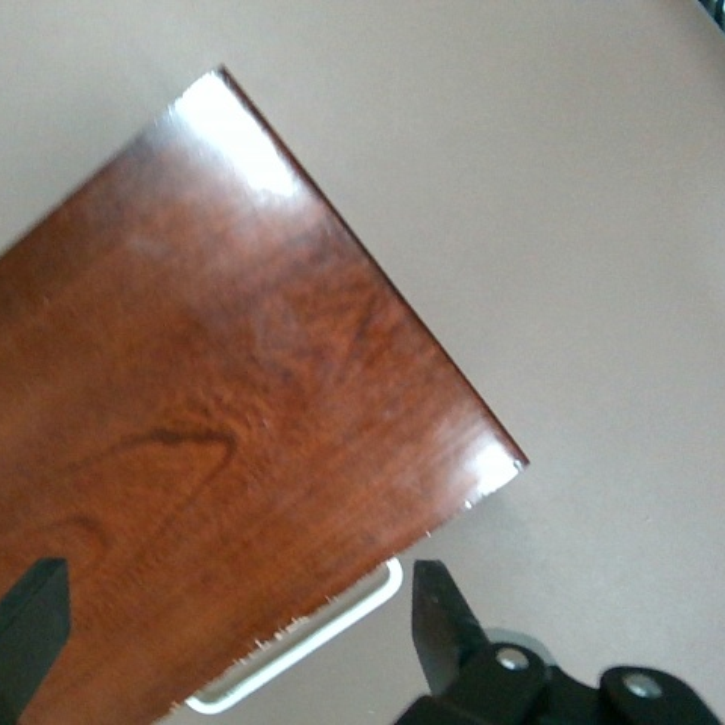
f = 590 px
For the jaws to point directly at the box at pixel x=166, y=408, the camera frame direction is up.
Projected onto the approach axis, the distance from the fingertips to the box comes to one hundred fifty millimetres.
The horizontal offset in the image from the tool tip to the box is forty-eight millimetres to the left.
